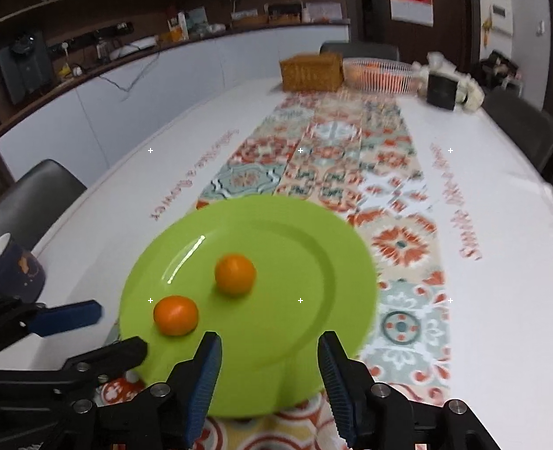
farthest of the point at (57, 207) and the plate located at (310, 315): The point at (57, 207)
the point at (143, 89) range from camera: 108.4 centimeters
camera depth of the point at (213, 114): 64.5 centimeters
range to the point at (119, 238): 31.0 centimeters
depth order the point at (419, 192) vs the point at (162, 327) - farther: The point at (419, 192)
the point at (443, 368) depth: 15.2 centimeters
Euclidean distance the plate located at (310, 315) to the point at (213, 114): 60.1 centimeters
